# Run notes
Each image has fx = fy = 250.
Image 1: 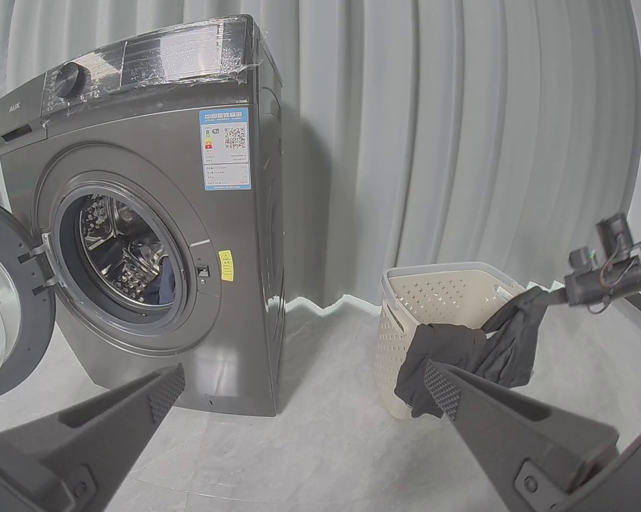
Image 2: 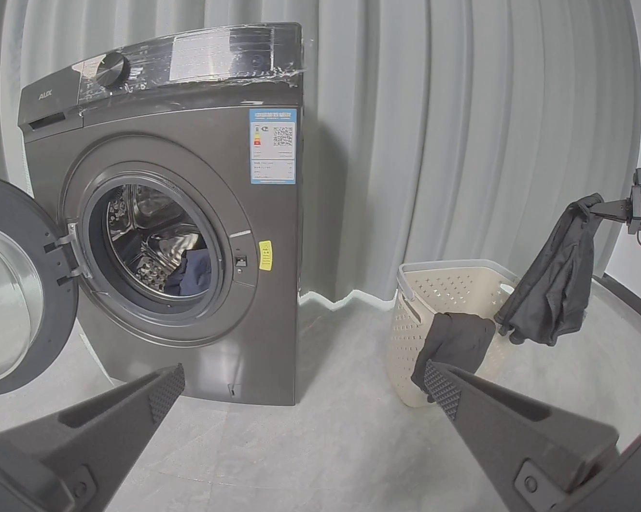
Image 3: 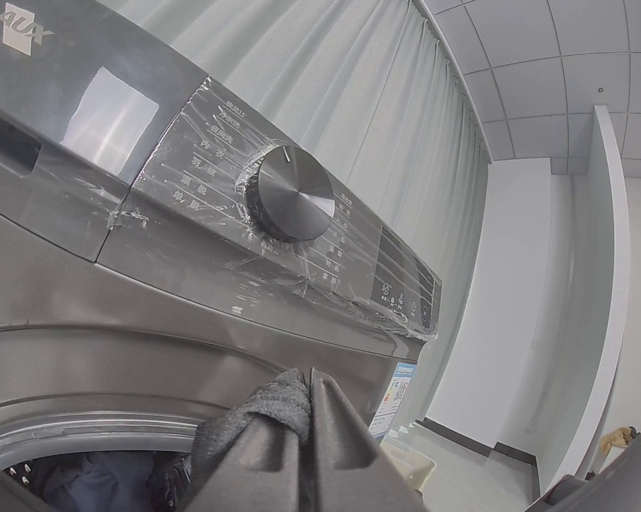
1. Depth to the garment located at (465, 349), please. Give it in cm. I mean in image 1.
43 cm.
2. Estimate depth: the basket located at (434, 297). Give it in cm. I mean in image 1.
73 cm.
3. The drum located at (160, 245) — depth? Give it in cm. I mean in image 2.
73 cm.
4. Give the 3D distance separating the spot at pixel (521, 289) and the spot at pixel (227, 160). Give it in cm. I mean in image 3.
268 cm.
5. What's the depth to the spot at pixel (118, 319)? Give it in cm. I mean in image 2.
48 cm.
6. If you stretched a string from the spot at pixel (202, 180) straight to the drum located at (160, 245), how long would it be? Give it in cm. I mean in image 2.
51 cm.
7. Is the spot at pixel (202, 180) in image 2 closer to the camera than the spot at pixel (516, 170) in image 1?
Yes.
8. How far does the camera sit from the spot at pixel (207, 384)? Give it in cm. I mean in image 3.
15 cm.
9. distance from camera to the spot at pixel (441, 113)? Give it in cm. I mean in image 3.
154 cm.
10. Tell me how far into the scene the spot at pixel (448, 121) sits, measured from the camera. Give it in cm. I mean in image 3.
163 cm.
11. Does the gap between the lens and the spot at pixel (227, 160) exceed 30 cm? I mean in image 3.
No.
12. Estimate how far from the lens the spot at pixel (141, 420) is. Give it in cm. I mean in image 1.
6 cm.
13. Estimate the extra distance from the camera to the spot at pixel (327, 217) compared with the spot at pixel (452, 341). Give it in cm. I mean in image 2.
47 cm.
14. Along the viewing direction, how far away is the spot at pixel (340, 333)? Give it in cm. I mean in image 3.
21 cm.
